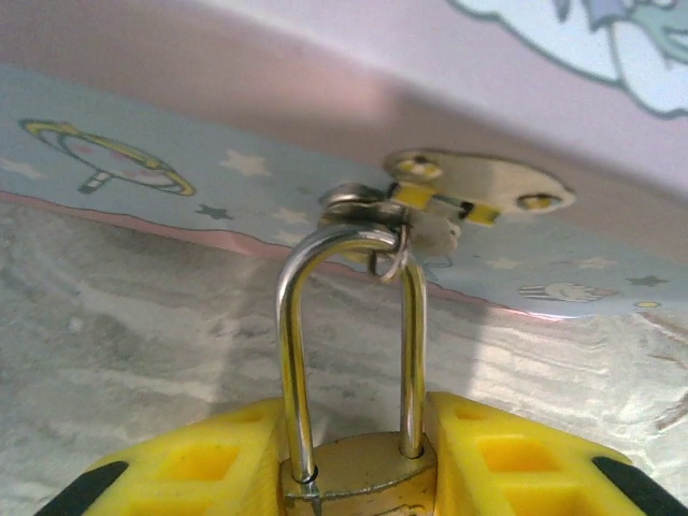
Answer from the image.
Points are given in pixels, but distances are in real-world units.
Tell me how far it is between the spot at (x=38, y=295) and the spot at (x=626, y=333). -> 164 mm
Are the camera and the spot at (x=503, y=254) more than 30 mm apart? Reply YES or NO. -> YES
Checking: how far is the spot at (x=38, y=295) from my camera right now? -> 83 mm
